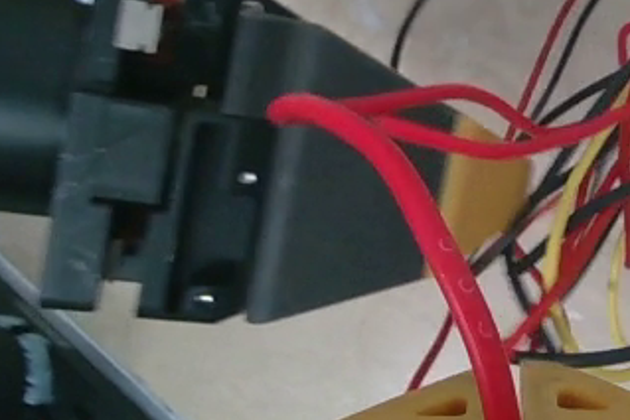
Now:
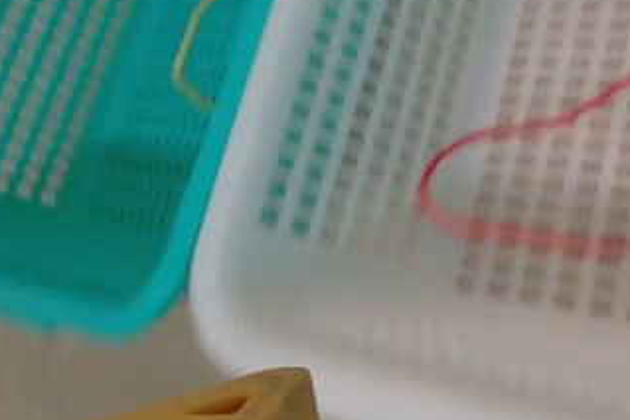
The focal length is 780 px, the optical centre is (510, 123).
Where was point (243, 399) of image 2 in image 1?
on the gripper
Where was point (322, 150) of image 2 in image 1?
out of view
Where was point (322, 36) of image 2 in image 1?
out of view
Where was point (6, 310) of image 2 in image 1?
out of view
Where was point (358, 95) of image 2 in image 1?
out of view
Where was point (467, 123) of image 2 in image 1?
out of view
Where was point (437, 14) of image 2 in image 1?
out of view
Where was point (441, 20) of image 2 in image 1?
out of view
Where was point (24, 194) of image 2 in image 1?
out of view
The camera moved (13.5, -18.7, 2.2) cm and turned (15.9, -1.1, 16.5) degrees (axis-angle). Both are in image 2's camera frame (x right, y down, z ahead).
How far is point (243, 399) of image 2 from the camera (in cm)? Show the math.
Match in image 1: it moves with the camera, so can't triangulate
Estimated depth ≈ 8.2 cm
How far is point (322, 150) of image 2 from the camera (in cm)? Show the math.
Match in image 1: out of view, so can't triangulate
Estimated depth ≈ 30.7 cm
